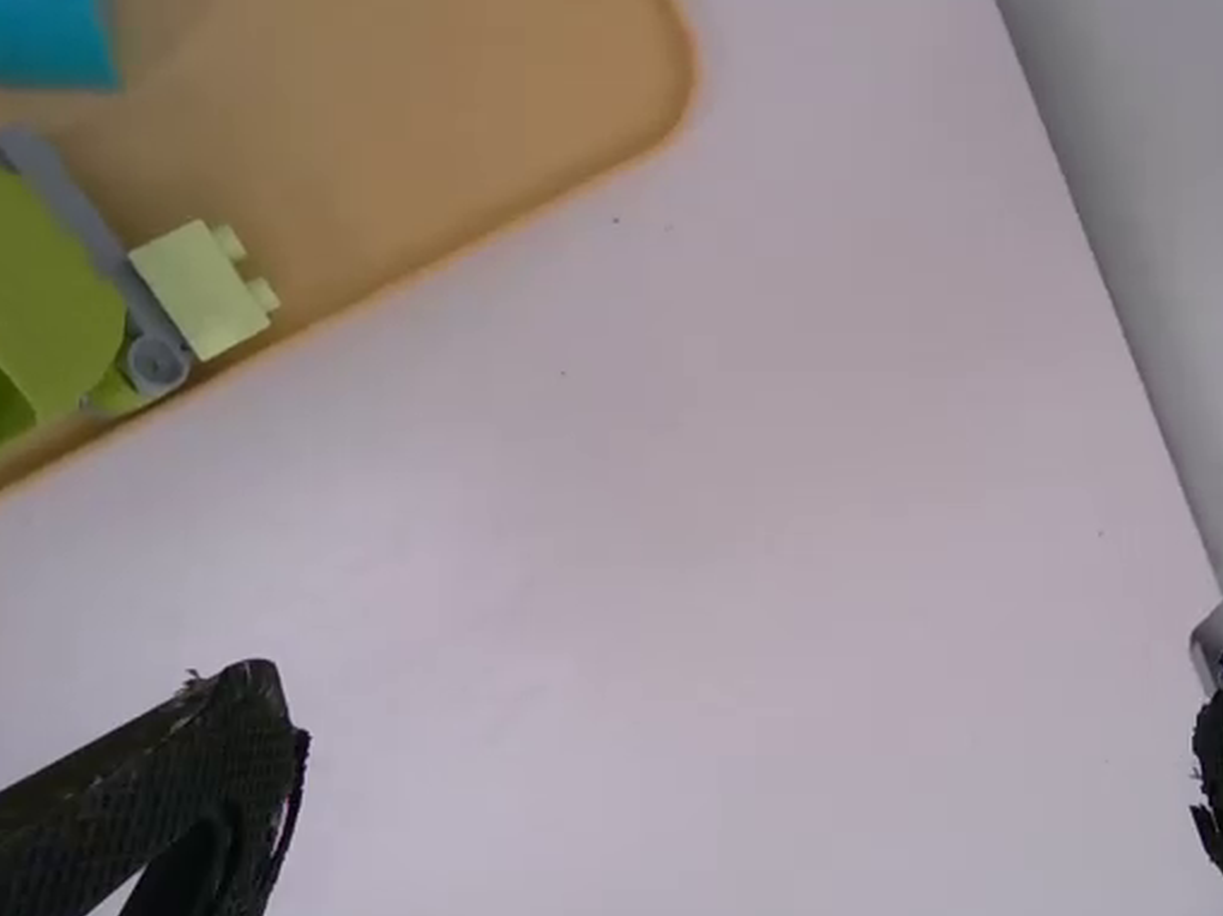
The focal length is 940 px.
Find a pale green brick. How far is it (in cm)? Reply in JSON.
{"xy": [202, 288], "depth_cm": 23.9}
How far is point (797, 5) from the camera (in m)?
0.340
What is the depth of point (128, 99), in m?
0.255
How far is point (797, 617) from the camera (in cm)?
36.1
